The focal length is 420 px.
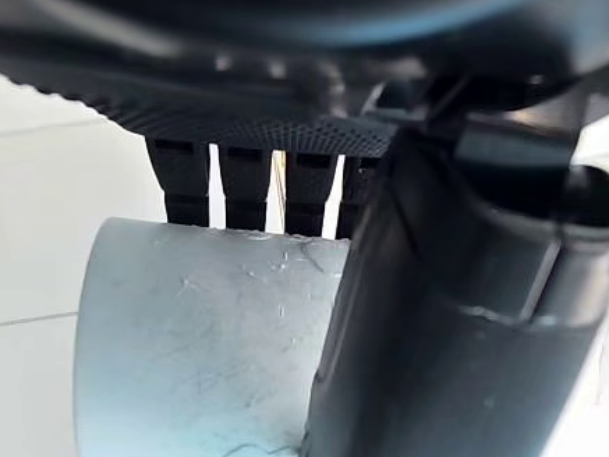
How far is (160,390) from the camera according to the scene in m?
0.099

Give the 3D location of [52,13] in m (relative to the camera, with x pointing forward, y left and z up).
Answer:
(0.056, 0.032, 0.027)

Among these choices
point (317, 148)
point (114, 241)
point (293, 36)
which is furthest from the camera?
point (114, 241)

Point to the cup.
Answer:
[190, 350]

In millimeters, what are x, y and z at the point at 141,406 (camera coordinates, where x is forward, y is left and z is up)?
(99, 39, -42)

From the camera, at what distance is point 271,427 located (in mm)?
101

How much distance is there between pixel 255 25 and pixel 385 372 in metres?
0.051

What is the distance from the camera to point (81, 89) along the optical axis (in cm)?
7.0

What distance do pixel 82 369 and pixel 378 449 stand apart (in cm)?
7.2

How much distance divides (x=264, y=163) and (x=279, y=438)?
0.259 feet

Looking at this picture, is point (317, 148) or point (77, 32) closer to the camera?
point (77, 32)

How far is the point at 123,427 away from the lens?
0.099 m

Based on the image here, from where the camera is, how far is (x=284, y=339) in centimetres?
10.6

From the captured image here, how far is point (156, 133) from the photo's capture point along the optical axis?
9.0 centimetres

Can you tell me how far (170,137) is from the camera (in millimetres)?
93

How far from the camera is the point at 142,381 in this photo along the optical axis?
9.9 centimetres

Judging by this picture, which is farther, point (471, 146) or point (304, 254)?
point (304, 254)

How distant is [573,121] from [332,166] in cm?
7.4
